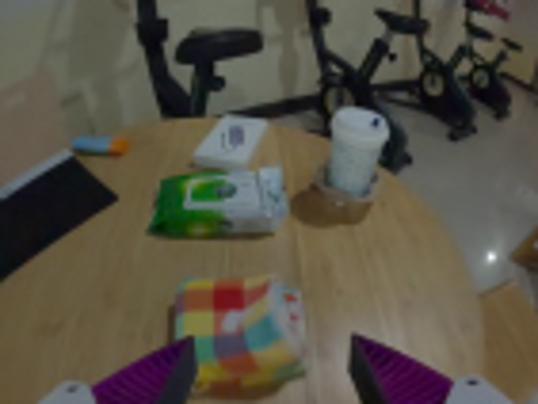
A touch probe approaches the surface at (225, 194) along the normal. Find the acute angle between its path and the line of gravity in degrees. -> 4
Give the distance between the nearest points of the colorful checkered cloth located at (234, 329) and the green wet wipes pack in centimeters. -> 11.6
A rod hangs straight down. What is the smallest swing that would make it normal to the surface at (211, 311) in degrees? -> 4
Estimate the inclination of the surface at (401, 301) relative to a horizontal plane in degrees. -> 0
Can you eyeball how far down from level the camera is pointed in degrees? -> 39
